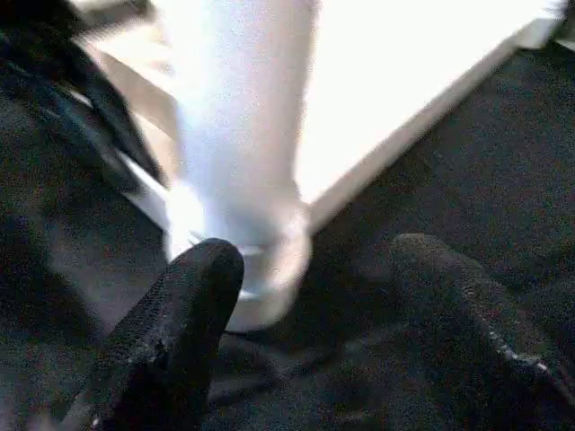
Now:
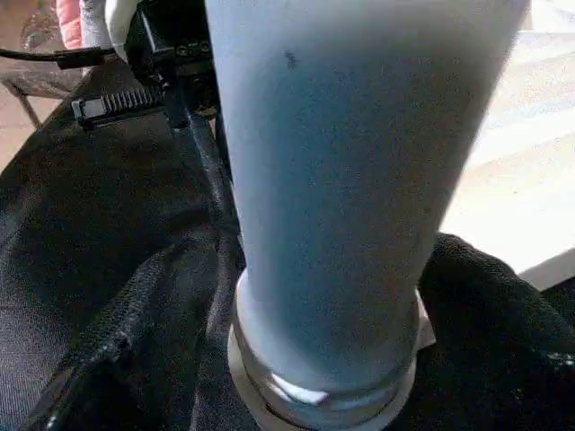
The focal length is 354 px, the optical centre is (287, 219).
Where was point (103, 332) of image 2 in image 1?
on the gripper
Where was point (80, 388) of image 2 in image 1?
on the gripper
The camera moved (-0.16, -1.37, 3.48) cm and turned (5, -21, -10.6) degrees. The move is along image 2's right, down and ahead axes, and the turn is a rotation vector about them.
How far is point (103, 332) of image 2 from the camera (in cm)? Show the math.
Same point in image 1: it moves with the camera, so can't triangulate
Estimated depth ~ 6.2 cm
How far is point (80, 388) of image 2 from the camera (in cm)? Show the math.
Same point in image 1: it moves with the camera, so can't triangulate
Estimated depth ~ 5.3 cm
